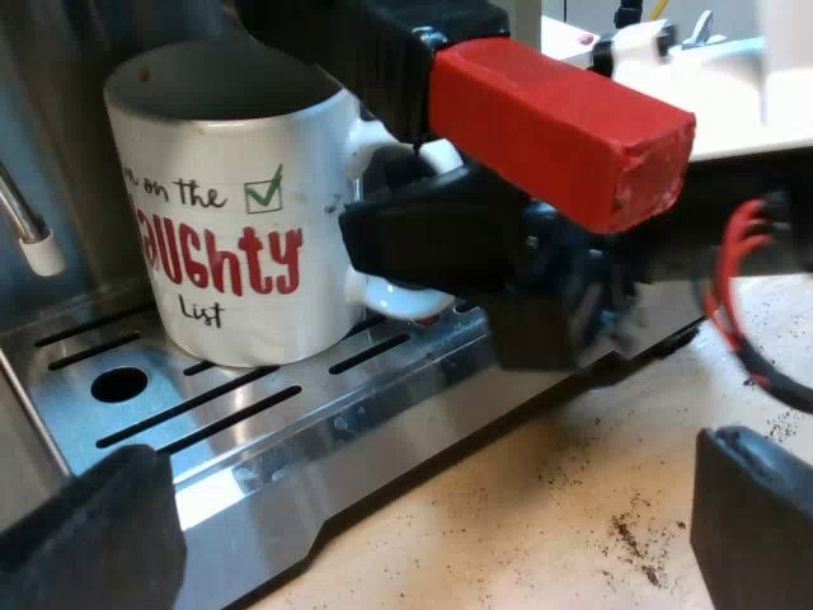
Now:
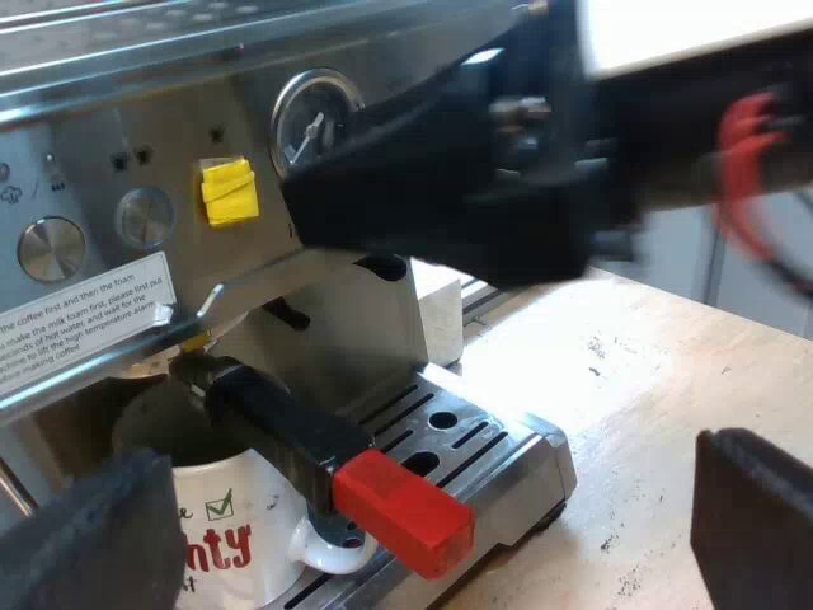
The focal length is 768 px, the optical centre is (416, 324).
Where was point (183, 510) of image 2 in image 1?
[212, 193]
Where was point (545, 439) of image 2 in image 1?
hidden
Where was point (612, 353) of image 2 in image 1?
hidden
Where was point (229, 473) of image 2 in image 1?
[280, 141]
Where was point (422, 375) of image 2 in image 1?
hidden
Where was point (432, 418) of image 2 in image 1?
hidden
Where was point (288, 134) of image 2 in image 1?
out of view
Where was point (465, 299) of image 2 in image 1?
hidden
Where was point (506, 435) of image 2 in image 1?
hidden
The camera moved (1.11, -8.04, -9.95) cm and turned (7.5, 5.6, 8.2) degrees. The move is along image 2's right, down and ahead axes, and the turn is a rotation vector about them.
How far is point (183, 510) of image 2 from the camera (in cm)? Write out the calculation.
Same point in image 1: (212, 193)
Lens distortion: small
With the camera's turn undone = (212, 193) rotated by (-7.5, -5.6, -8.2) degrees = (122, 328)
Shift in y = 328 - 510 = -182 px
Pixels from centre = 328 - 324 = 4 px
Depth = (focal length * move down - pixels from centre * move ahead) / shift = (768 * (-8.04) - 4 * (-9.95)) / (-182) = (-6174.72 - (-39.8)) / (-182) = -6134.92 / (-182) = 33.7 cm
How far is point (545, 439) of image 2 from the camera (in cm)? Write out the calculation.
Same point in image 1: hidden, so can't triangulate
Depth by eye: about 47.9 cm
